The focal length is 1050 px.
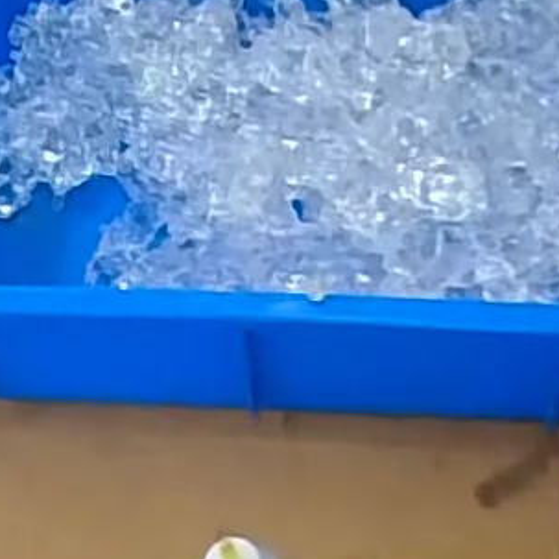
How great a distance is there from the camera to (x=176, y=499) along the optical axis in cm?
47.7

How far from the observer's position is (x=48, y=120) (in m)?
0.581

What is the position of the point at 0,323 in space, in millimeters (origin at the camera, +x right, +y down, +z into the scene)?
(-114, 17, 433)

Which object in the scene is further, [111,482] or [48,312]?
[111,482]

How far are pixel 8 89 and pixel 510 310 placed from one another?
1.077 ft

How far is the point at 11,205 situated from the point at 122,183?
2.43 inches

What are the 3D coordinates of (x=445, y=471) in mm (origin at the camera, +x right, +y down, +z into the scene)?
(72, 83, 469)

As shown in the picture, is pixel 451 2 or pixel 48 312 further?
pixel 451 2

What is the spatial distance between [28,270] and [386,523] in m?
0.240

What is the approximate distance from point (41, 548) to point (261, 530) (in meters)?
0.094

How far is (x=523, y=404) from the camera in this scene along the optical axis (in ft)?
1.548

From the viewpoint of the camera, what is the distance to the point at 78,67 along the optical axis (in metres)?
0.576

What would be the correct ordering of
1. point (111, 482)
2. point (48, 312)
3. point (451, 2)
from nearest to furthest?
1. point (48, 312)
2. point (111, 482)
3. point (451, 2)

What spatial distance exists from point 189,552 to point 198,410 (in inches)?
2.63

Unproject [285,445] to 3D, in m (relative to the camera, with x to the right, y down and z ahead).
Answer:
(0.003, 0.074, 0.486)

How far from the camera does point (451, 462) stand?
18.55 inches

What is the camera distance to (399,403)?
18.86 inches

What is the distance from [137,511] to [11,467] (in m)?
0.064

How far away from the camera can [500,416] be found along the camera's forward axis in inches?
18.92

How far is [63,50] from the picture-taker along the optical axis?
0.585m

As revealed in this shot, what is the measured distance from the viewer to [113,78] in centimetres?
56.3

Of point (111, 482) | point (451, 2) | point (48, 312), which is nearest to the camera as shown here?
point (48, 312)
